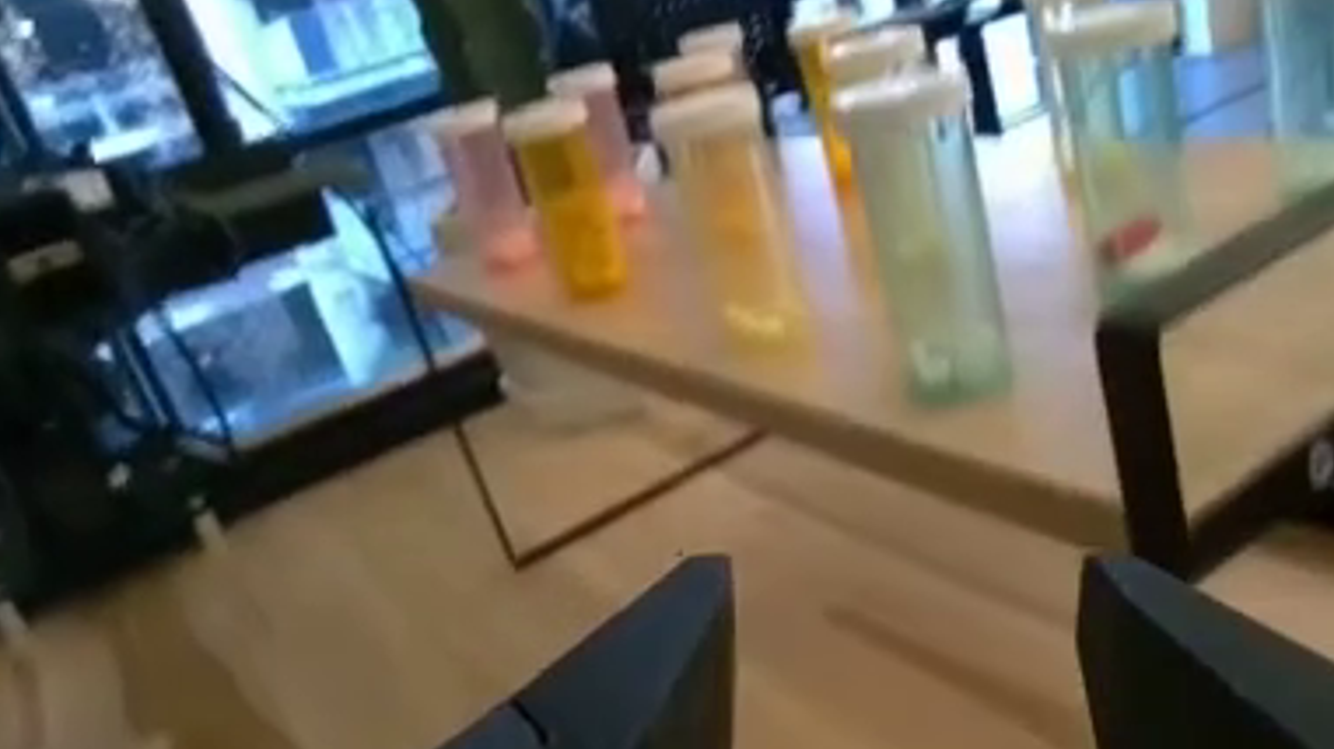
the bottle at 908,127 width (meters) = 0.023
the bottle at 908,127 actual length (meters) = 0.064
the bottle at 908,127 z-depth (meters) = 0.215
